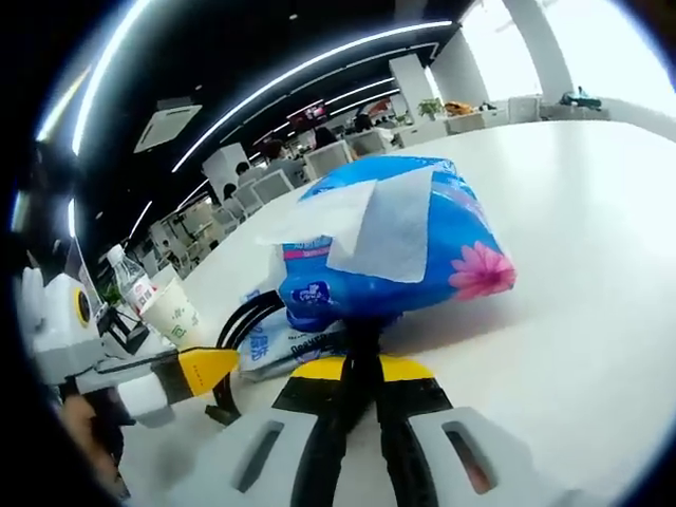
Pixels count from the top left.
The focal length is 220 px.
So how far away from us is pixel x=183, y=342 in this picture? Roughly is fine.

20 centimeters

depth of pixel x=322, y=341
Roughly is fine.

14 centimeters

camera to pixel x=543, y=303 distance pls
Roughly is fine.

10 centimeters

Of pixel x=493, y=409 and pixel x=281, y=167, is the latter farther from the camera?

Yes

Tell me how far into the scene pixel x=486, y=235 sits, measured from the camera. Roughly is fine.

10 centimeters

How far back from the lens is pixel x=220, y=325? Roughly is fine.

24 centimeters

